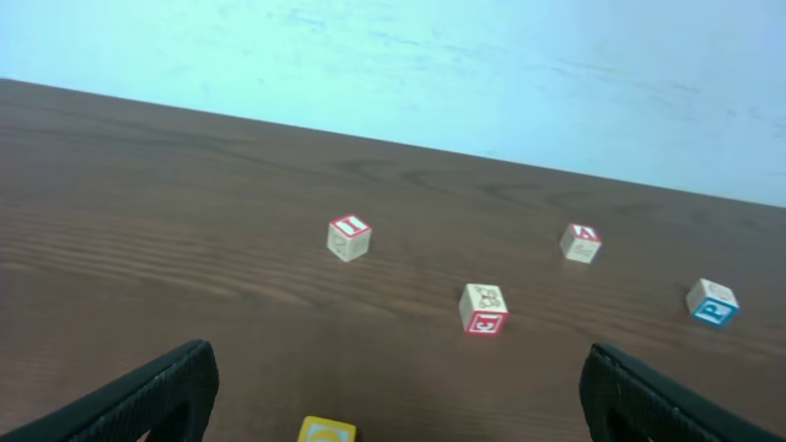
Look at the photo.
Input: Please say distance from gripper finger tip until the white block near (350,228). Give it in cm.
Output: 28.8
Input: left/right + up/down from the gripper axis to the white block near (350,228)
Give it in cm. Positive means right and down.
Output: [-4.3, 10.1]
